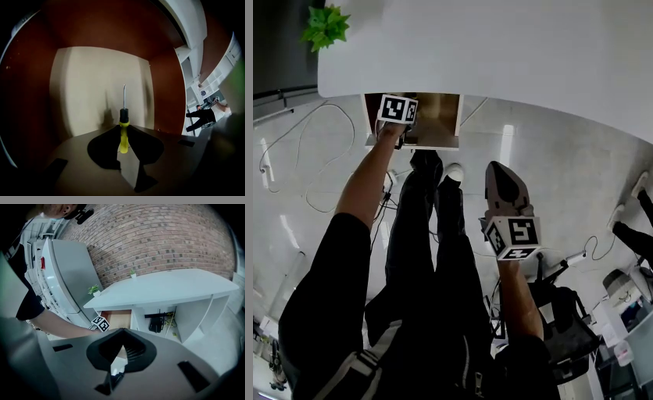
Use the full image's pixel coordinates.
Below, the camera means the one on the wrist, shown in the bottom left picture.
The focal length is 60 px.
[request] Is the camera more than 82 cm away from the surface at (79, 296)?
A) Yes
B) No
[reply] B
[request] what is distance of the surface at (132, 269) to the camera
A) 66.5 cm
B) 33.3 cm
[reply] A
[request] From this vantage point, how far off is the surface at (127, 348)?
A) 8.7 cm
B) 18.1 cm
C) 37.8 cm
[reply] A
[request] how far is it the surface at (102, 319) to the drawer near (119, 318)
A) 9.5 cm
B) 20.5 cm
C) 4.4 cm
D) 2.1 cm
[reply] B
